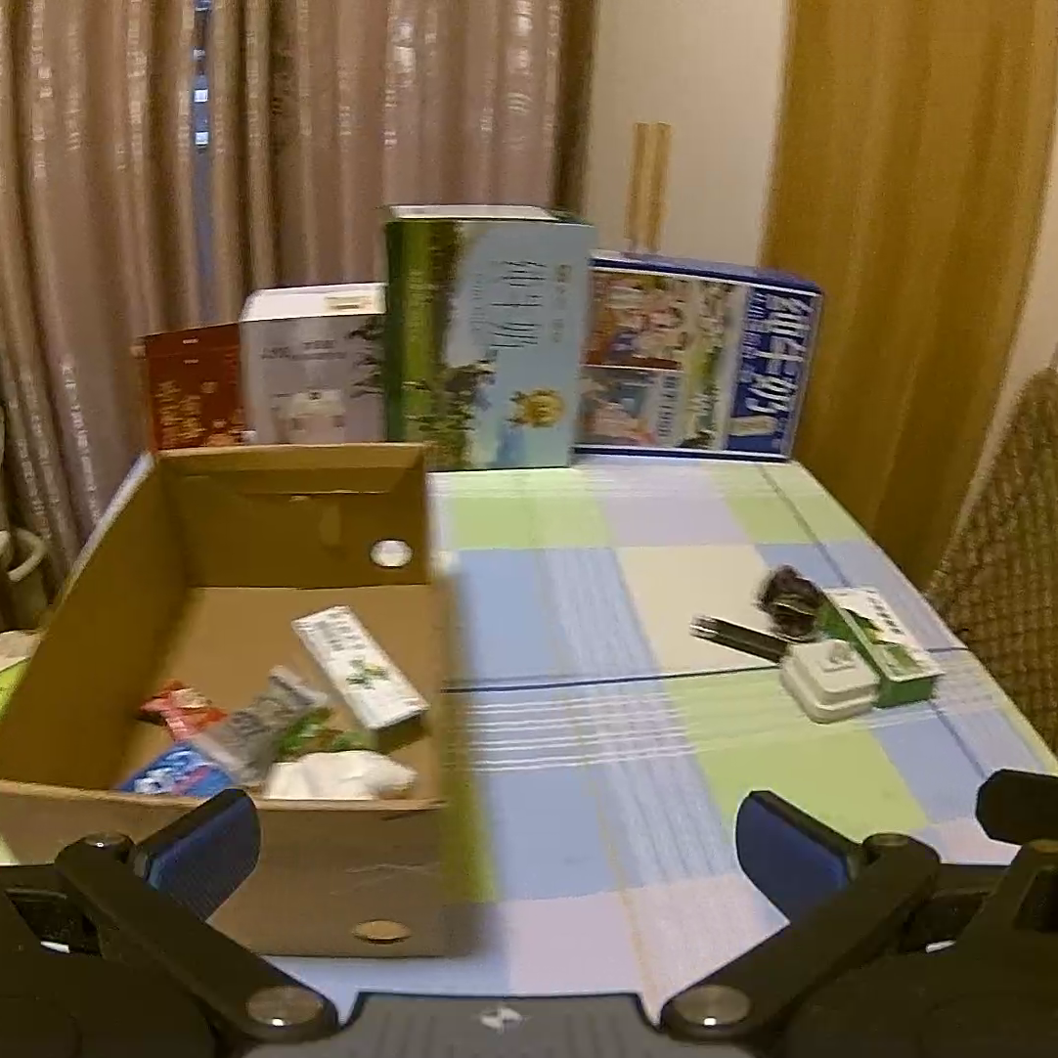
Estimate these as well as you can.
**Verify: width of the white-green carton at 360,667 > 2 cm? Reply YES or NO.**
YES

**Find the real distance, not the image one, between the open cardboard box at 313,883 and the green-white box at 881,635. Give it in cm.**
47.1 cm

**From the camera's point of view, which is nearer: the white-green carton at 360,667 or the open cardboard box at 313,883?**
the open cardboard box

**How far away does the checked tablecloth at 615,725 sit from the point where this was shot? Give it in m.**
0.495 m

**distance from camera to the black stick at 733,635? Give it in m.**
0.563 m

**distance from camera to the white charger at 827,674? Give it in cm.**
50.2 cm

